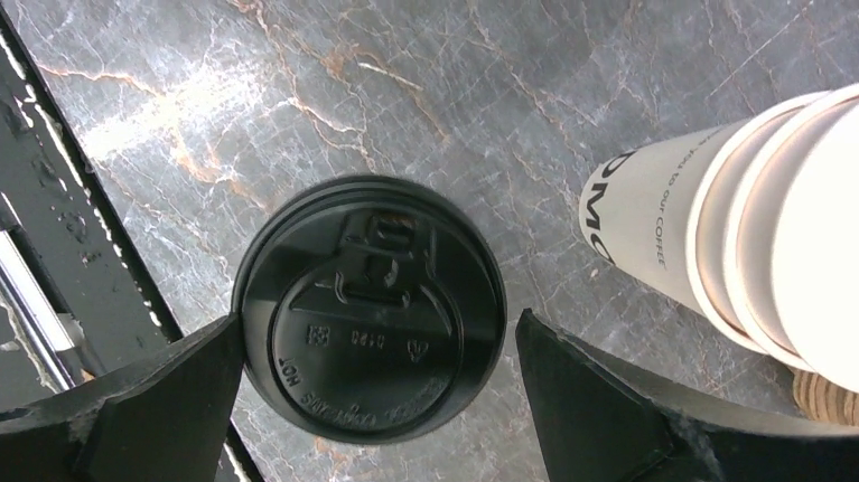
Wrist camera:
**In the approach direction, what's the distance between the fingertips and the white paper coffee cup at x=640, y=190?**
Estimated 7.0 centimeters.

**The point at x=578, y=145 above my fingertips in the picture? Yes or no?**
Yes.

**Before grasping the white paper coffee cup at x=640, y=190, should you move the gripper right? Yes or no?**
Yes.

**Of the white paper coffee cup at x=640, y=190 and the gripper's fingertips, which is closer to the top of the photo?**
The white paper coffee cup at x=640, y=190 is nearer the top of the photo than the gripper's fingertips.

